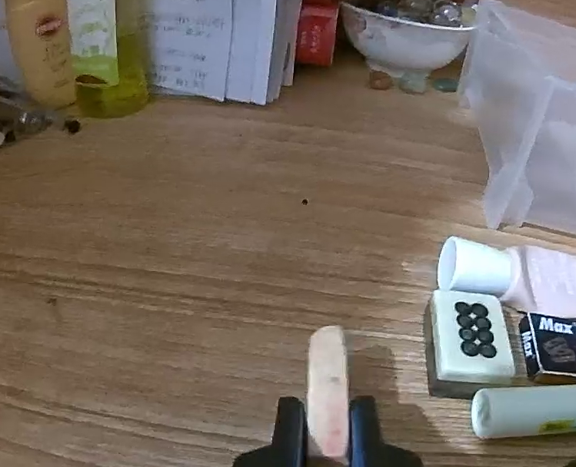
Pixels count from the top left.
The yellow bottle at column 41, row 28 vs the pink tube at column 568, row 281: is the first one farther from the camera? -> yes
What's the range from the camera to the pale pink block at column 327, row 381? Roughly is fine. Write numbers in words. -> five inches
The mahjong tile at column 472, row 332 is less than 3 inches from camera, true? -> no
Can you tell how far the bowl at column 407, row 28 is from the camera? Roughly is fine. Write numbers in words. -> eleven inches
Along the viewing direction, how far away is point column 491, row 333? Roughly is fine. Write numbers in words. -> five inches
